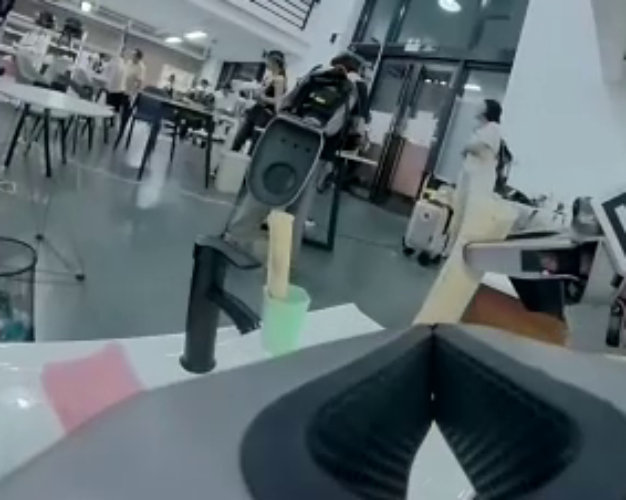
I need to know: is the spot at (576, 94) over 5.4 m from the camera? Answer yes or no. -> No.
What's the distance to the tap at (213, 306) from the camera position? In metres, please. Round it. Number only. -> 0.4
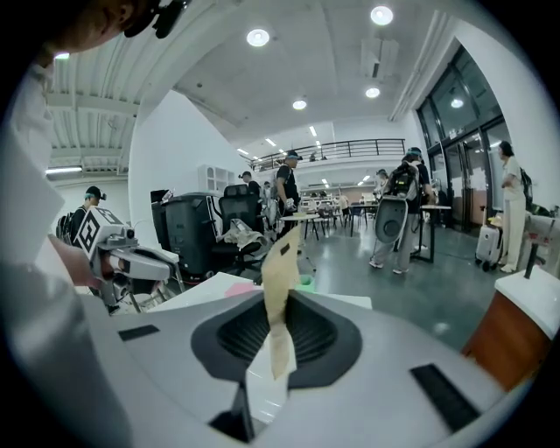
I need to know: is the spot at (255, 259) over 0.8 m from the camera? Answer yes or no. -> Yes.
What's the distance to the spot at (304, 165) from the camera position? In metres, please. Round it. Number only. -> 5.7
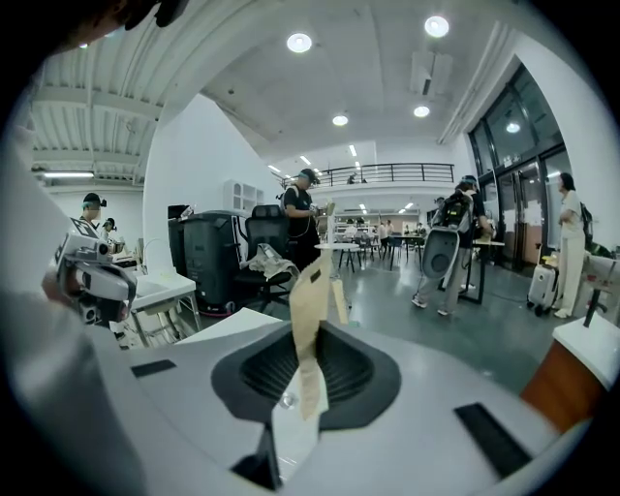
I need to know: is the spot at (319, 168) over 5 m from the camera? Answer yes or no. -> Yes.
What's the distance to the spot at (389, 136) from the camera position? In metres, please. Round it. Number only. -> 4.7
